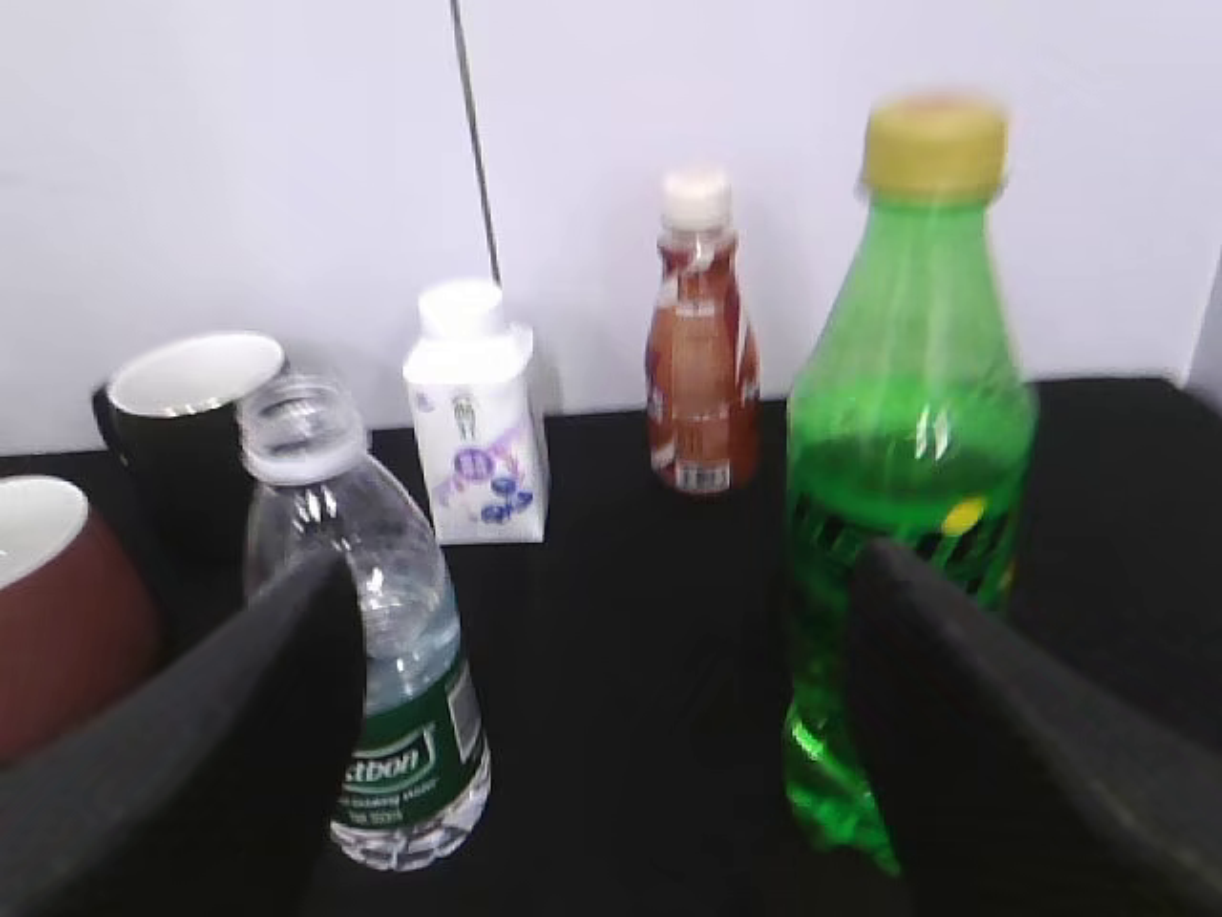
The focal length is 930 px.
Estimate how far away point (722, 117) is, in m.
0.461
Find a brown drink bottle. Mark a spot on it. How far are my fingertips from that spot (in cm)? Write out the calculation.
Where the fingertips would meet: pixel (606, 620), depth ≈ 12.1 cm
Brown drink bottle: pixel (699, 394), depth ≈ 43.0 cm
Forward = object depth - fingertip depth = 43.0 - 12.1 = 30.9 cm
Right of the fingertips ≈ 4.0 cm
Down from the fingertips ≈ -3.9 cm
Straight-line distance = √(forward² + right² + down²) = √(30.9² + 4.0² + (-3.9)²) = 31.4 cm
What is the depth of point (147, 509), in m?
0.455
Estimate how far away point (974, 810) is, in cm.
8.5
